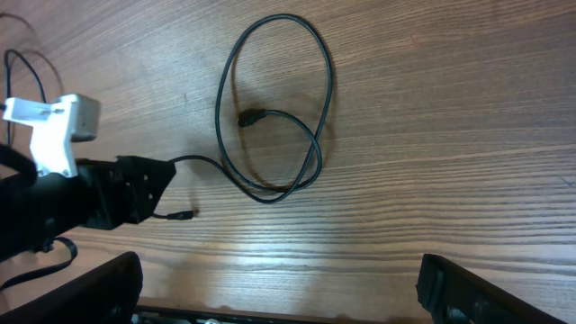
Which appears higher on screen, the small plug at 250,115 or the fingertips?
the small plug at 250,115
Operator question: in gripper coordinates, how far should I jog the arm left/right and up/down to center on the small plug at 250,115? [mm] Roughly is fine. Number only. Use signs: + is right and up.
(-48, -34)
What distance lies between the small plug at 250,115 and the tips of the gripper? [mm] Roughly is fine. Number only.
311
